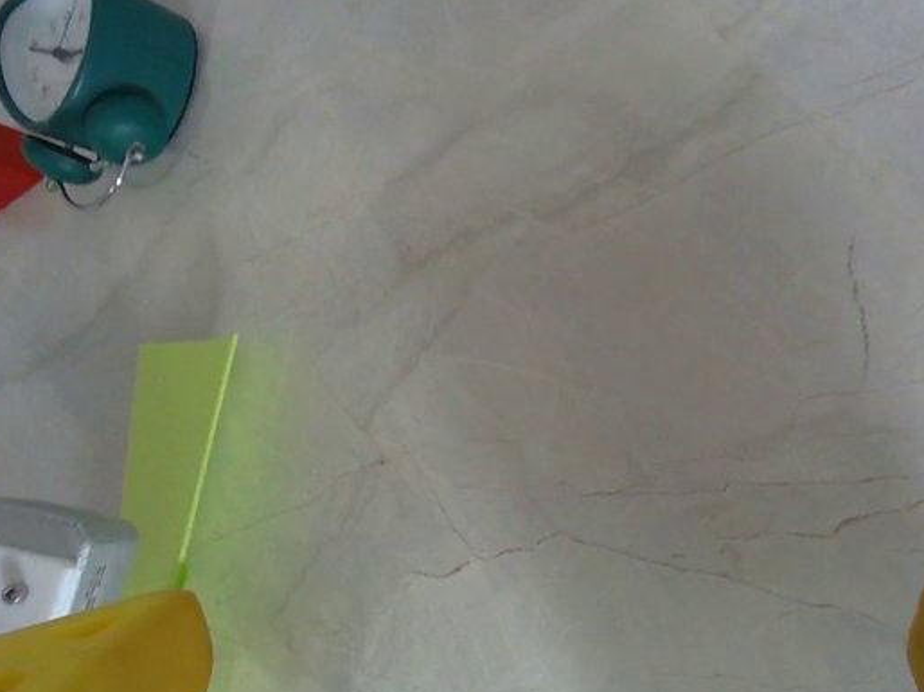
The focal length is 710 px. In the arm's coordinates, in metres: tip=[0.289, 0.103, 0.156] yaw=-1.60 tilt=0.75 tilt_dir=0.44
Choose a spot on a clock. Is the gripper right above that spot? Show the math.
Clock: at (92, 62)
Going straight down, the gripper lands at: (733, 551)
Gap right in the picture ≈ -0.265 m
Gap up in the picture ≈ 0.214 m
Picture right, in the arm's axes = (cos(yaw), sin(yaw)) = (cos(-1.60), sin(-1.60)) = (-0.029, -1.000)
Picture up, in the arm's axes = (-sin(yaw), cos(yaw)) = (1.000, -0.029)
Move = gap right · picture right + gap up · picture up = -0.265 · (-0.029, -1.000) + 0.214 · (1.000, -0.029) = (0.222, 0.259) m
Target = tip + move = (0.289, 0.103) + (0.222, 0.259) = (0.511, 0.362) m
Length of the move = √(0.222² + 0.259²) = 0.341 m
Lined up (within 0.02 m)? 0.341 ≥ 0.02, so no
